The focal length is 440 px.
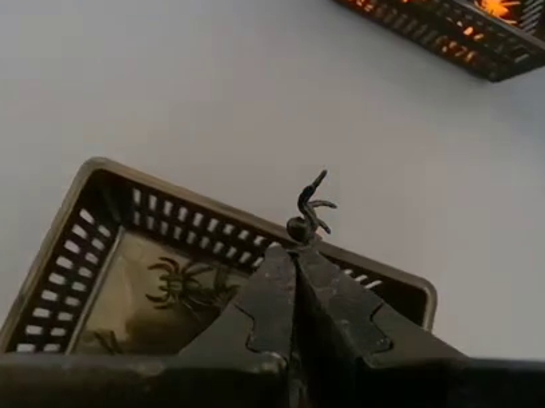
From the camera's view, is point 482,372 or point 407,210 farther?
point 407,210

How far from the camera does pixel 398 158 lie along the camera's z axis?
26.7cm

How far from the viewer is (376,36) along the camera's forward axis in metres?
0.286

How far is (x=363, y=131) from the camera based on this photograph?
0.871 ft

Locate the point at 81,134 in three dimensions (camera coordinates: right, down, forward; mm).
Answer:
(-101, -37, 220)

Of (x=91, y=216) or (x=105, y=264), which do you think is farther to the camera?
(x=105, y=264)

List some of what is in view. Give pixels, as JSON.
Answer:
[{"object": "tiny black spider trinket", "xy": [311, 205]}]

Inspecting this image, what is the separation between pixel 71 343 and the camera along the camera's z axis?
0.193m

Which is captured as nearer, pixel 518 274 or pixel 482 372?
pixel 482 372

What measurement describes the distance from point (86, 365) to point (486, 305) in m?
0.266

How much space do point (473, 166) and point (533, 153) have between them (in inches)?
1.91

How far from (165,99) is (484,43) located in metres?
0.190

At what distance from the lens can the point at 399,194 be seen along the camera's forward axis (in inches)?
10.28

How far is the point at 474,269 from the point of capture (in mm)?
262

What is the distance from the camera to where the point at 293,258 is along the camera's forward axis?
98 mm

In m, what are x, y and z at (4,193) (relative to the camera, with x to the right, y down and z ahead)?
(-0.133, -0.005, 0.204)

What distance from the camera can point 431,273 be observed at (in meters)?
0.254

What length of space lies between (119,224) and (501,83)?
264 millimetres
